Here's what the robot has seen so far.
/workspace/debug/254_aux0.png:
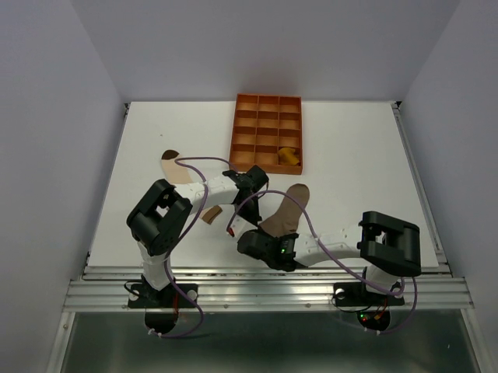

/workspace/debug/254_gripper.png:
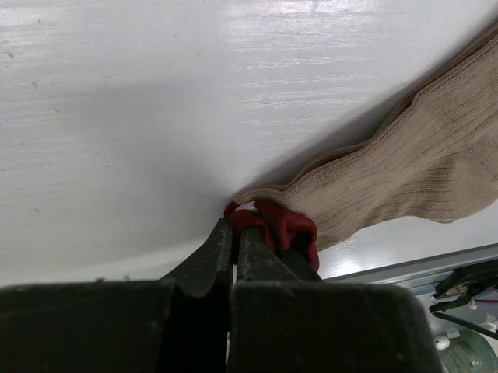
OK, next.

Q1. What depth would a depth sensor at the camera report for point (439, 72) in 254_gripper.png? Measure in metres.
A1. 0.111

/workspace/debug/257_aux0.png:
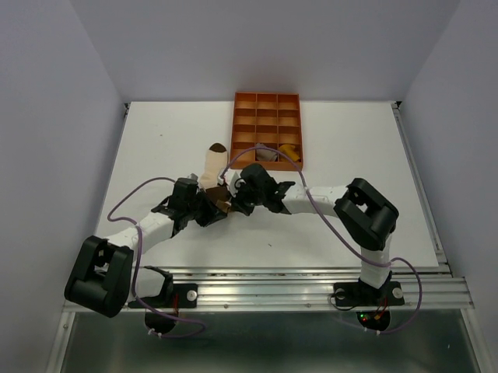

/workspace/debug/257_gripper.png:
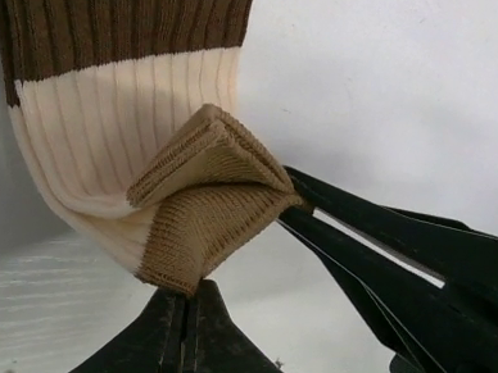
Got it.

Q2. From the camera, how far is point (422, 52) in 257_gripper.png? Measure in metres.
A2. 0.262

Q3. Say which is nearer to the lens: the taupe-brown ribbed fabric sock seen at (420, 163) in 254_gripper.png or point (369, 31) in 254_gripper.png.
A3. point (369, 31) in 254_gripper.png

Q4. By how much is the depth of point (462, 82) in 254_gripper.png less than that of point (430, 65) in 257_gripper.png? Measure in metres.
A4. 0.159

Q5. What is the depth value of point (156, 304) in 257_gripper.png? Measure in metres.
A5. 0.115

